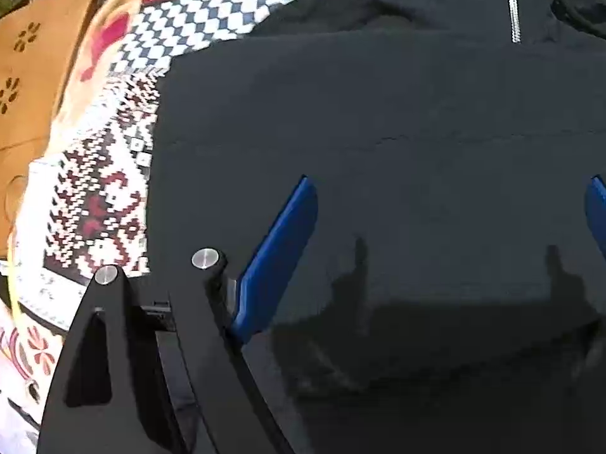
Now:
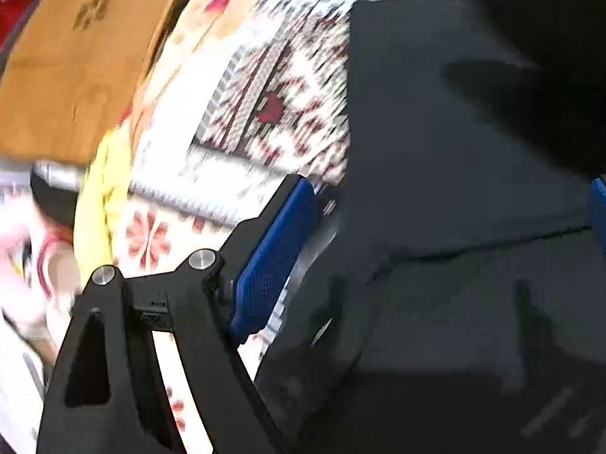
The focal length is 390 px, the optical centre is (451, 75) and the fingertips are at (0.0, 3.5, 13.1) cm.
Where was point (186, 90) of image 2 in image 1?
[34, 206]
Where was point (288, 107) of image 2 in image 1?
[112, 208]
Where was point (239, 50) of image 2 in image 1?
[68, 147]
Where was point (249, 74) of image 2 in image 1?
[74, 177]
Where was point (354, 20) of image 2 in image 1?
[163, 88]
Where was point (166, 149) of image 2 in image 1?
[30, 266]
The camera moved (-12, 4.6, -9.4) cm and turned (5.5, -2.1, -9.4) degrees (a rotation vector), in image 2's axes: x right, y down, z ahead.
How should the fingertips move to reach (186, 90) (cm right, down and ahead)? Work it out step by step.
Match in image 1: (34, 206)
Lens distortion: too large to triangulate
Estimated depth ≈ 24.5 cm
Right of the camera ≈ -20.0 cm
Down from the camera ≈ 1.2 cm
From the fingertips = (right, down, depth) − fingertips = (-20.0, 1.2, 24.5) − (0.0, 3.5, 13.1) = (-20.0, -2.3, 11.4) cm
Would closing now pinch that exact spot? no
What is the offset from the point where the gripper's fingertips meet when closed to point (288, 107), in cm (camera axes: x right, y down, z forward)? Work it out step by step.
Match in image 1: (112, 208)
Lens distortion: too large to triangulate
Estimated depth ≈ 27.2 cm
Right of the camera ≈ -12.1 cm
Down from the camera ≈ 2.4 cm
From the fingertips = (right, down, depth) − fingertips = (-12.1, 2.4, 27.2) − (0.0, 3.5, 13.1) = (-12.1, -1.1, 14.1) cm
Would closing now pinch that exact spot? no
